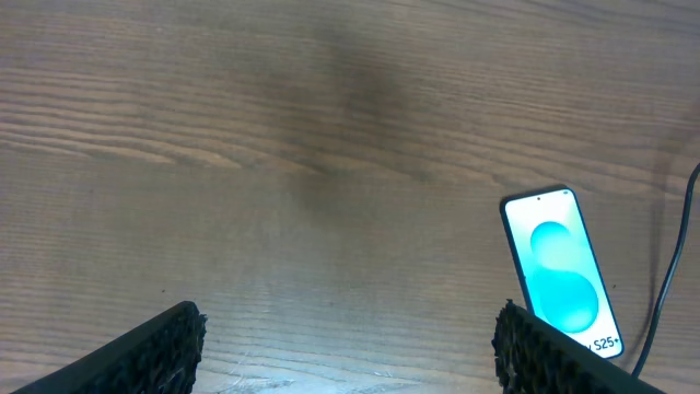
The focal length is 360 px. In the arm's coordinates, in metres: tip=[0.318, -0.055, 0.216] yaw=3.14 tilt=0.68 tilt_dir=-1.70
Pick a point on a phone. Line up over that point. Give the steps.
Phone: at (562, 285)
Spot straight below the gripper: (325, 291)
Offset right in the picture: about 0.215 m
Offset up in the picture: about 0.005 m
Picture right, in the arm's axes = (cos(yaw), sin(yaw)) = (cos(3.14), sin(3.14)) = (-1.000, 0.002)
Picture up, in the arm's axes = (-sin(yaw), cos(yaw)) = (-0.002, -1.000)
Move = offset right * picture right + offset up * picture up = 0.215 * (-1.000, 0.002) + 0.005 * (-0.002, -1.000) = (-0.215, -0.005) m
Goal = tip + move = (0.318, -0.055) + (-0.215, -0.005) = (0.103, -0.060) m
Length of the move = sqrt((-0.215)^2 + (-0.005)^2) = 0.215 m
Lined up to begin with (within 0.02 m)? 0.215 >= 0.02, so no
